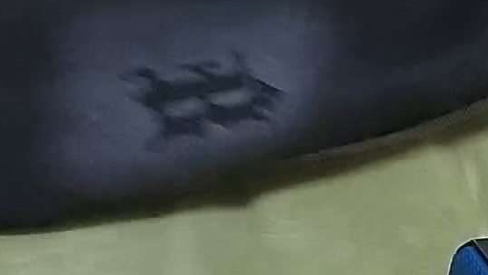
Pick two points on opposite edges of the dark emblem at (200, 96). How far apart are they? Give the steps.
Actual size ≈ 6.1 cm
Edges: (145, 106), (271, 85)
Size in pixels = √((271 - 145)² + (106 - 85)²) = 128 px
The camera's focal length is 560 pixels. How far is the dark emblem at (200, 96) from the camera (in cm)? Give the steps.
Distance = focal length × actual size / size in pixels = 560 × 6.1 / 128 = 26.7 cm
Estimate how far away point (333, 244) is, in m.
0.221
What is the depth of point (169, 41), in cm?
29.1
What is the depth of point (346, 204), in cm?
23.4
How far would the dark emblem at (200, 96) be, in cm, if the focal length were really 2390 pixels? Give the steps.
Distance = focal length × actual size / size in pixels = 2390 × 6.1 / 128 = 113.9 cm
